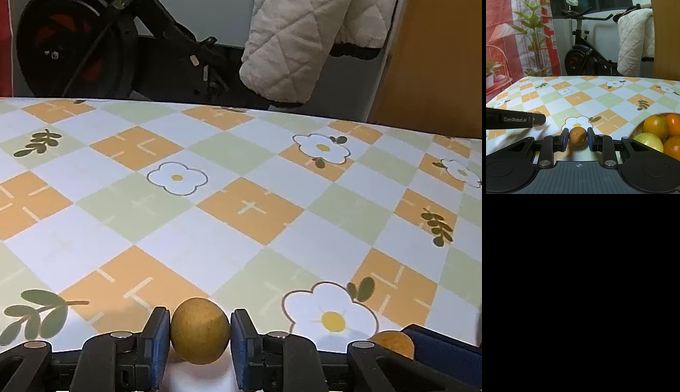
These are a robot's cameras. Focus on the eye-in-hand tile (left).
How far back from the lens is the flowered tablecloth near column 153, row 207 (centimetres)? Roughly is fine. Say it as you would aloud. Twenty-five centimetres
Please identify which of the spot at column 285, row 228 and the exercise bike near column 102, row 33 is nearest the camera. The spot at column 285, row 228
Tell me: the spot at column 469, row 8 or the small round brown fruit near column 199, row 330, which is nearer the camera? The small round brown fruit near column 199, row 330
